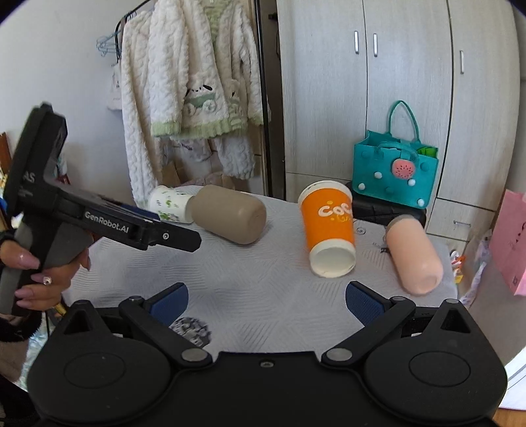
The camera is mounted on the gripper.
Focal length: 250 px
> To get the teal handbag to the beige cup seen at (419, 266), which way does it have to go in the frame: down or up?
down
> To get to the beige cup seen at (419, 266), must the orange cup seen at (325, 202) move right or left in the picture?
right
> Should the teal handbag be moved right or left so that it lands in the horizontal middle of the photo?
left
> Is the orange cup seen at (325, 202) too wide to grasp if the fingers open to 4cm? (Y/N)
Y
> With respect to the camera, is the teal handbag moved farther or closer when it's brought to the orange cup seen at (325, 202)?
closer
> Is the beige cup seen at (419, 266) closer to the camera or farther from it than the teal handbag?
closer
